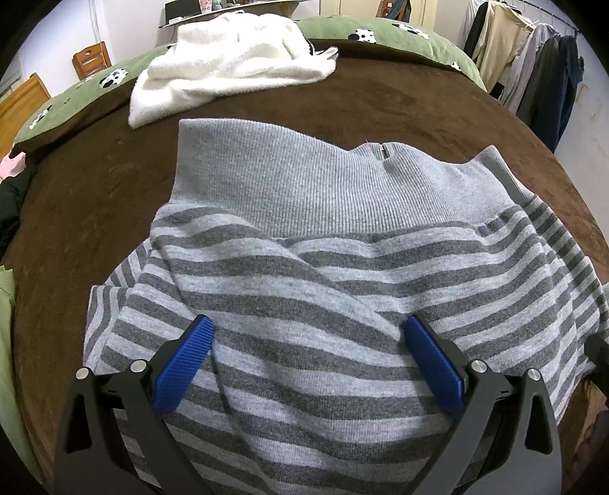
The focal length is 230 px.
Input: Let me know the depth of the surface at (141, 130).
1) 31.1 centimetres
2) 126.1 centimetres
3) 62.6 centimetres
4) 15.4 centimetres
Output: 1
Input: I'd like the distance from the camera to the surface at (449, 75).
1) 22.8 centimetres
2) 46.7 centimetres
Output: 2
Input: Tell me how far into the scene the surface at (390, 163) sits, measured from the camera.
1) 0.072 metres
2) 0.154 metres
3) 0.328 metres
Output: 2
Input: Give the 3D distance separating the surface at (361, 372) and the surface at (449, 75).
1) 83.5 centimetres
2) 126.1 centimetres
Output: 1
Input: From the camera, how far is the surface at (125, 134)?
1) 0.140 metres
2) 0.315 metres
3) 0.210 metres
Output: 2
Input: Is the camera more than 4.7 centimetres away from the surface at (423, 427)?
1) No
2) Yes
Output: 2
